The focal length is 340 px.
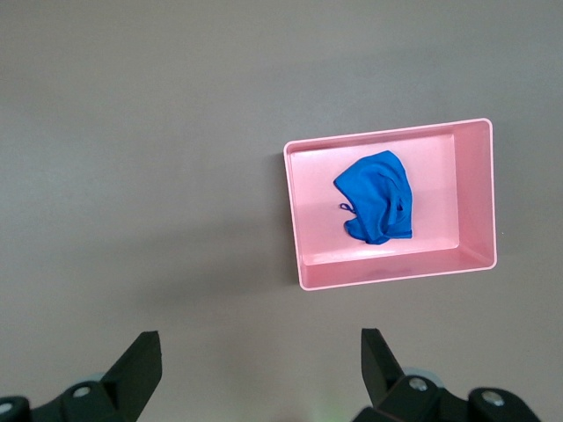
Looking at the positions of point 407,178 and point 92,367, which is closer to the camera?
point 407,178

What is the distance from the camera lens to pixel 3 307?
674mm

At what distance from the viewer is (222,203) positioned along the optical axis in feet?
2.076

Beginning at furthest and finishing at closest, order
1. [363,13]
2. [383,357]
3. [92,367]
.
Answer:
[92,367] → [363,13] → [383,357]

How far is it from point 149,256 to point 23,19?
1.527 feet

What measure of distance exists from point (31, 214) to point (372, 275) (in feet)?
2.113

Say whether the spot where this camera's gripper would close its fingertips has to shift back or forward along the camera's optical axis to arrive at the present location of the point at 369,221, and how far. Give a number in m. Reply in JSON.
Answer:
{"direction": "forward", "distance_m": 0.448}

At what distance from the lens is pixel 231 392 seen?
2.283ft

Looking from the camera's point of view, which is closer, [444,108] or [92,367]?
[444,108]

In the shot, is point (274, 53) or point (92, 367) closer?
point (274, 53)

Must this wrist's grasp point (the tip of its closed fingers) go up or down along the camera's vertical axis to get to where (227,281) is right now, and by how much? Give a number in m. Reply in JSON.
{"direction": "down", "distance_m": 0.074}

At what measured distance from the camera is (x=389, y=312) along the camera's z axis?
662 millimetres

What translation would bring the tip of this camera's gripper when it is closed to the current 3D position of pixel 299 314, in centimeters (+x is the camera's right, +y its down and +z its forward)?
(4.2, 14.0, 50.2)

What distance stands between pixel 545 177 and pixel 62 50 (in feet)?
2.937

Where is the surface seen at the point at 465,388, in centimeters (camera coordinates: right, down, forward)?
(37.0, 35.8, 68.5)

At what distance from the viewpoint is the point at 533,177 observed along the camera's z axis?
2.019 ft

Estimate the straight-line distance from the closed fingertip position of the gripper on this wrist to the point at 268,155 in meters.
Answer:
0.482

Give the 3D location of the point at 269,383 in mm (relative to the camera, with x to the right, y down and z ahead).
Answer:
(-29, 350, 691)

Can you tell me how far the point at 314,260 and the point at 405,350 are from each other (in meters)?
0.262

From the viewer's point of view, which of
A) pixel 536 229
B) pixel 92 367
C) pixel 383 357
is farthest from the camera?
pixel 92 367

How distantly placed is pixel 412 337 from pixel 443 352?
73 mm

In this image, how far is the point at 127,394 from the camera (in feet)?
0.389

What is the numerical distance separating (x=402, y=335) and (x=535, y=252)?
295mm

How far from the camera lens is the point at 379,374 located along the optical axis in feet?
0.393

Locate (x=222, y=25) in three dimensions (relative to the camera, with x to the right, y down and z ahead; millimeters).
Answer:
(-106, -322, 583)

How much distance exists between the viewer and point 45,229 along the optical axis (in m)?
0.647

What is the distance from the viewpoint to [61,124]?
2.015 feet
